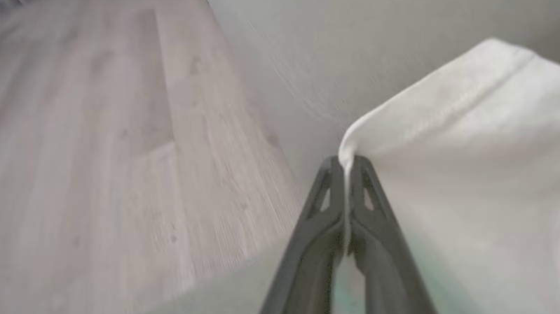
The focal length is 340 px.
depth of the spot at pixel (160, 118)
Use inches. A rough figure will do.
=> 45 in
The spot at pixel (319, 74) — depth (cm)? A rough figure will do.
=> 42 cm
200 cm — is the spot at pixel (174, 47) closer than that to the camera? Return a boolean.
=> true
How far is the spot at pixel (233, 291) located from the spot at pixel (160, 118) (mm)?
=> 980 mm
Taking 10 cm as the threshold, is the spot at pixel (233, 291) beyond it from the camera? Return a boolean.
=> true
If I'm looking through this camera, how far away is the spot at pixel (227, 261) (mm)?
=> 713 mm
